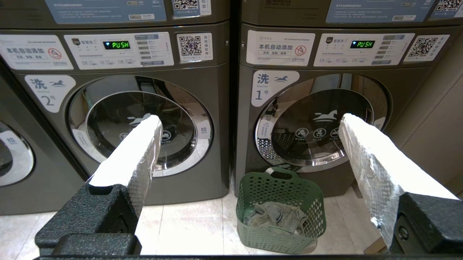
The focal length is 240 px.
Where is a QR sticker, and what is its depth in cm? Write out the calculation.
Location: (195, 42)
Opposite edges: (178, 48), (212, 46)
Apparent size = √((212 − 178)² + (48 − 46)²) = 34 px
Actual size ≈ 9.9 cm
Distance from the camera = focal length × actual size / apparent size = 240 × 9.9 / 34 = 69.9 cm
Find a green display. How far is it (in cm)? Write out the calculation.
Location: (111, 45)
Opposite edges: (104, 45), (129, 45)
Apparent size = 129 − 104 = 25 px
Actual size ≈ 7.0 cm
Distance from the camera = focal length × actual size / apparent size = 240 × 7.0 / 25 = 67.2 cm
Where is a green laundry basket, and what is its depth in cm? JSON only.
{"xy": [282, 188], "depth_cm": 117.7}
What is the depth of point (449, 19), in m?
0.675
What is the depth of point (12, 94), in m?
0.800
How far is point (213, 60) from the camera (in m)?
0.750
